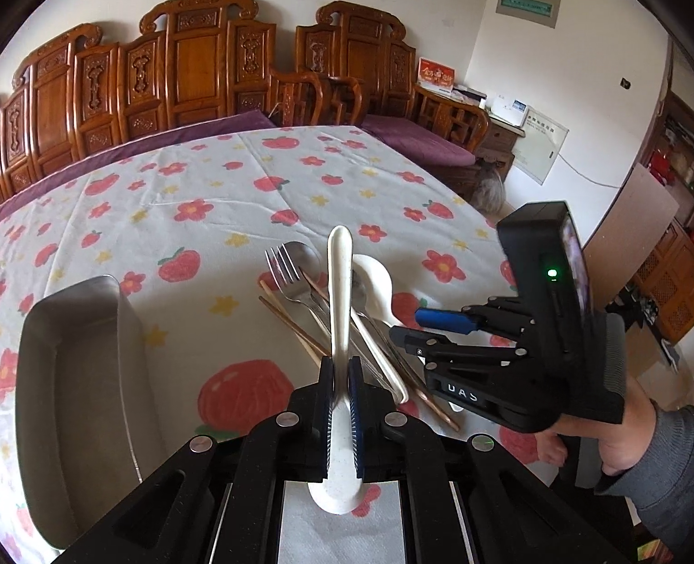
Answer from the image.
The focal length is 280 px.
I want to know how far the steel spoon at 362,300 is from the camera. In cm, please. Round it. 26
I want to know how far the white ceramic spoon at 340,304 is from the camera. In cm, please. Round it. 12
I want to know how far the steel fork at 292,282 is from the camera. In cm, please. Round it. 25
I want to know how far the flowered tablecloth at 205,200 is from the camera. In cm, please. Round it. 34
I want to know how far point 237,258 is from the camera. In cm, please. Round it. 28
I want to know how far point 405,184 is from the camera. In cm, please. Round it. 47
